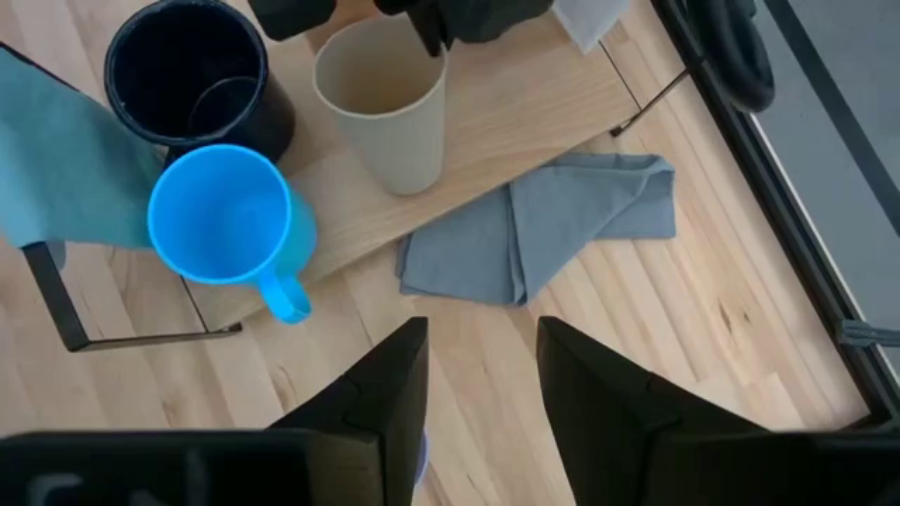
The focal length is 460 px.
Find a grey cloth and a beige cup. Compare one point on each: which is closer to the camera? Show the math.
Grey cloth: at (483, 257), depth ≈ 41.1 cm
Beige cup: at (380, 78), depth ≈ 31.1 cm
Comparison: 31.1 < 41.1
Closer to the camera: beige cup
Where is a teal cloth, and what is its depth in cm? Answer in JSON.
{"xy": [79, 167], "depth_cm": 26.6}
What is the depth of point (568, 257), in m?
0.41
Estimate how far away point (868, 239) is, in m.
1.32
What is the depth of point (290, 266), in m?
0.32
